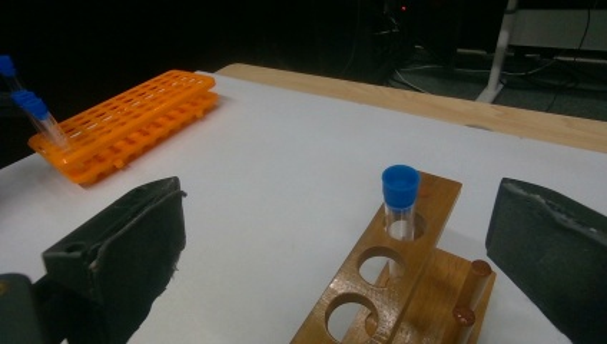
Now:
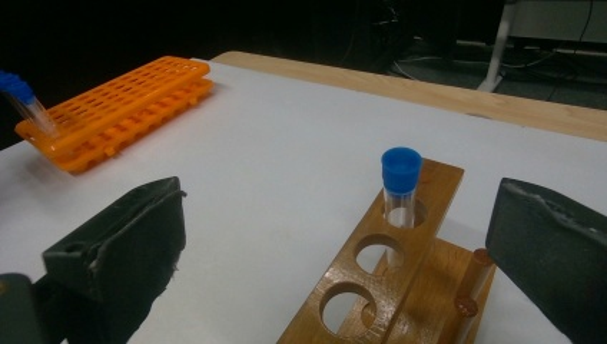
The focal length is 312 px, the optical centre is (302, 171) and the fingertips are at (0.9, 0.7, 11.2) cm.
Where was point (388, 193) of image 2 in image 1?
[389, 207]
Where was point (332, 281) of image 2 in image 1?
[337, 292]
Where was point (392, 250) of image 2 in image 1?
[394, 261]
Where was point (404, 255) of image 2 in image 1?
[405, 267]
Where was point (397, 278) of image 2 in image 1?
[398, 289]
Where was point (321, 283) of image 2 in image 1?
[326, 293]
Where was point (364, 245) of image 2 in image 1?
[366, 257]
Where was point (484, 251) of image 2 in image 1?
[482, 262]
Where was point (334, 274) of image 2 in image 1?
[338, 285]
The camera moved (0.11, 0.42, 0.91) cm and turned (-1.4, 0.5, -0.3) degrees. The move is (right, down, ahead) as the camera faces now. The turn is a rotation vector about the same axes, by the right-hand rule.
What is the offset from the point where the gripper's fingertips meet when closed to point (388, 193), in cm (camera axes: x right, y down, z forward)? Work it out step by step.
Same point in image 1: (389, 207)
Lens distortion: small
Without the rotation = (389, 207) rotated by (1.4, -0.5, 0.3) degrees = (386, 200)
Parallax in y = 200 - 193 = 7 px, too small to triangulate
Depth by eye ≈ 13.8 cm
Right of the camera = (x - centre x) · depth / focal length = (388 - 302) · 13.8 / 312 = 3.8 cm
Down from the camera = (y - centre y) · depth / focal length = (193 - 171) · 13.8 / 312 = 1.0 cm
From the fingertips = (right, down, depth) - fingertips = (3.8, 1.0, 13.8) - (0.9, 0.7, 11.2) = (2.9, 0.3, 2.6) cm
Is that point where the fingertips would close? no
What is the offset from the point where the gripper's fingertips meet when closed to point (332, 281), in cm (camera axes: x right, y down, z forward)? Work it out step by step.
Same point in image 1: (337, 292)
Lens distortion: small
Without the rotation = (337, 292) rotated by (1.4, -0.5, 0.3) degrees = (333, 283)
Parallax in y = 283 - 281 = 2 px, too small to triangulate
Depth by eye ≈ 13.6 cm
Right of the camera = (x - centre x) · depth / focal length = (332 - 302) · 13.6 / 312 = 1.3 cm
Down from the camera = (y - centre y) · depth / focal length = (281 - 171) · 13.6 / 312 = 4.8 cm
From the fingertips = (right, down, depth) - fingertips = (1.3, 4.8, 13.6) - (0.9, 0.7, 11.2) = (0.4, 4.1, 2.4) cm
Is that point where the fingertips would close? no
